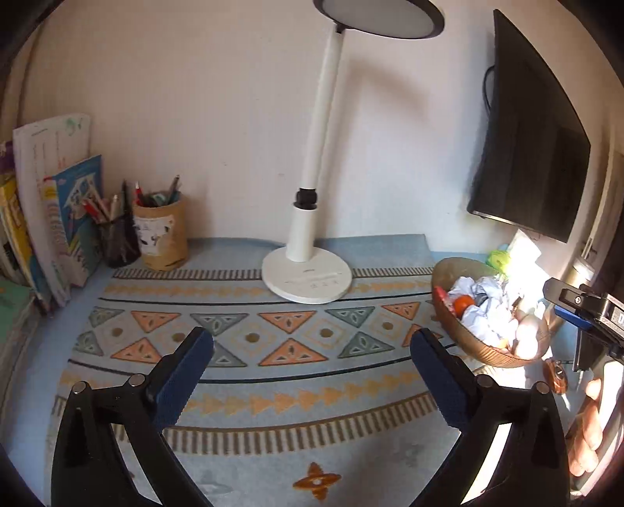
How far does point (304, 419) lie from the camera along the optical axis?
20.7 cm

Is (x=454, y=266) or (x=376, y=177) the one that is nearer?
(x=454, y=266)

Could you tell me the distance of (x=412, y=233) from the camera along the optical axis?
546mm

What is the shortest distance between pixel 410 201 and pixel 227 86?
44.1 cm

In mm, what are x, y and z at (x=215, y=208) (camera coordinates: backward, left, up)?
(-422, 178, 98)

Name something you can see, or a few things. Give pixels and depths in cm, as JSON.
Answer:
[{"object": "lamp", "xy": [308, 273], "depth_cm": 39.9}, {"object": "patterned mat", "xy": [250, 335], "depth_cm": 29.2}]

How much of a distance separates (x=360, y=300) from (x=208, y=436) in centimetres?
29.9

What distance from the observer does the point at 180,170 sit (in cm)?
36.7

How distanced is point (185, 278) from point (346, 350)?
0.919ft

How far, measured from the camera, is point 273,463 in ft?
0.528

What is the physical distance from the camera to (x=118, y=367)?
200 millimetres

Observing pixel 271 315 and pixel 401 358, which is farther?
pixel 271 315

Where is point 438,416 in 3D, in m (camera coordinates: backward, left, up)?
(-0.211, -0.154, -0.187)

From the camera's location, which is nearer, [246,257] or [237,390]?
[237,390]

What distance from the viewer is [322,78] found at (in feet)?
0.890

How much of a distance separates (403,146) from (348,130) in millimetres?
126

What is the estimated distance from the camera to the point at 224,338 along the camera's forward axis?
0.922 ft

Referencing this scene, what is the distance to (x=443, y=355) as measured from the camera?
78mm
